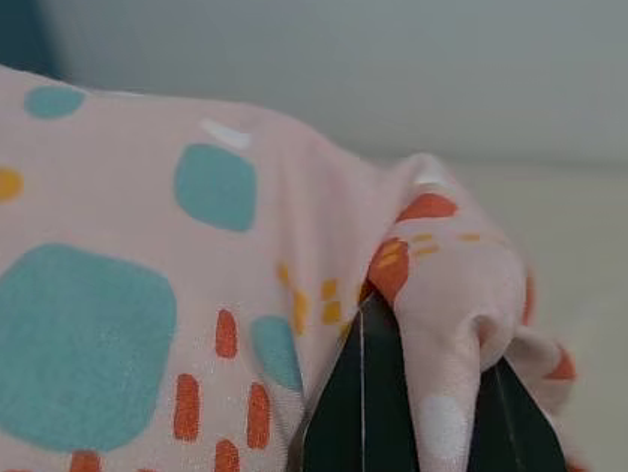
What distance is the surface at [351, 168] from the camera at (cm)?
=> 13
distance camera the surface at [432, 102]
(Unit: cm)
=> 88
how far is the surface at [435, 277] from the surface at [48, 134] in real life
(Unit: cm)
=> 7
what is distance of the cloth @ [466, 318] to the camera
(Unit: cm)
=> 8
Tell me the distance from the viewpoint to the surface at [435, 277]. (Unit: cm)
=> 9
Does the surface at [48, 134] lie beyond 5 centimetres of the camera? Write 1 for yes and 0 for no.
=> 1
